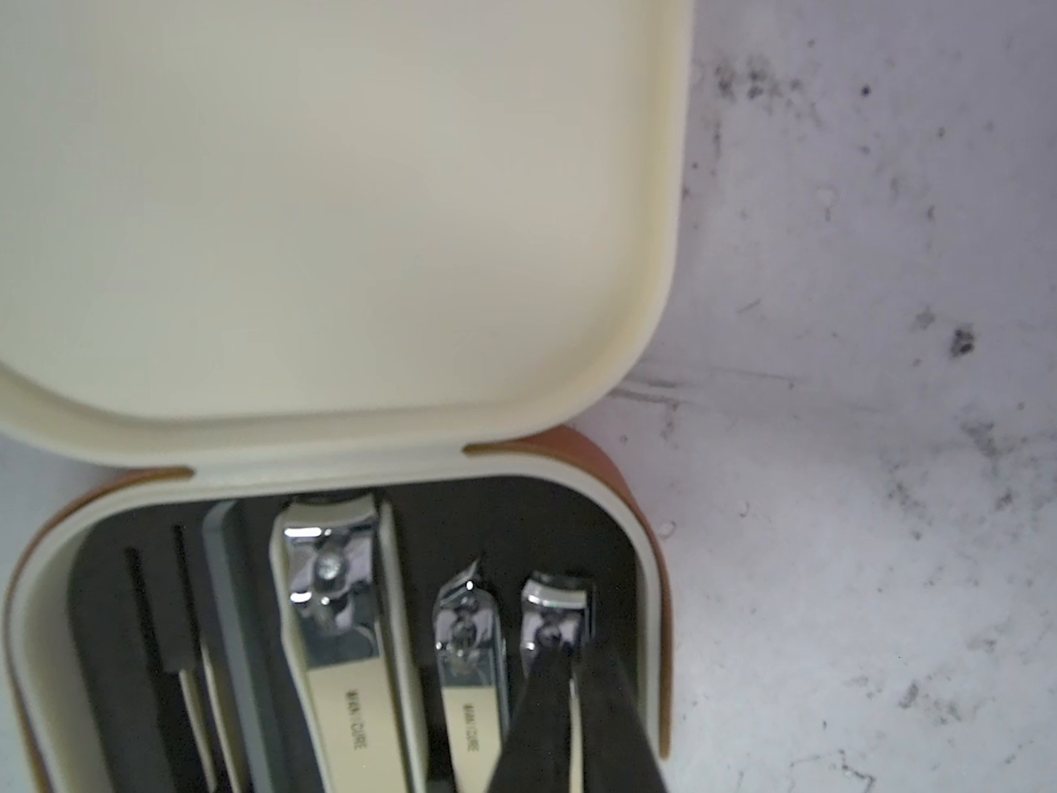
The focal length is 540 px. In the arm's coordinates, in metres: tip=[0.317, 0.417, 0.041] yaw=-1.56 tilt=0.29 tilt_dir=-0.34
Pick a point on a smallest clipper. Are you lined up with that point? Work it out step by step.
Smallest clipper: at (557, 604)
Where the gripper would land: (572, 656)
Error right in the image ≈ -0.003 m
Error up in the image ≈ 0.010 m
Image right, in the arm's axes = (cos(yaw), sin(yaw)) = (cos(-1.56), sin(-1.56)) = (0.011, -1.000)
Image up, in the arm's axes = (-sin(yaw), cos(yaw)) = (1.000, 0.011)
Move = error right × image right + error up × image up = -0.003 × (0.011, -1.000) + 0.010 × (1.000, 0.011) = (0.010, 0.003) m
Goal = tip + move = (0.317, 0.417) + (0.010, 0.003) = (0.327, 0.420) m
Length of the move = √(0.010² + 0.003²) = 0.010 m
Lined up (within 0.02 m)? 0.010 < 0.02, so yes
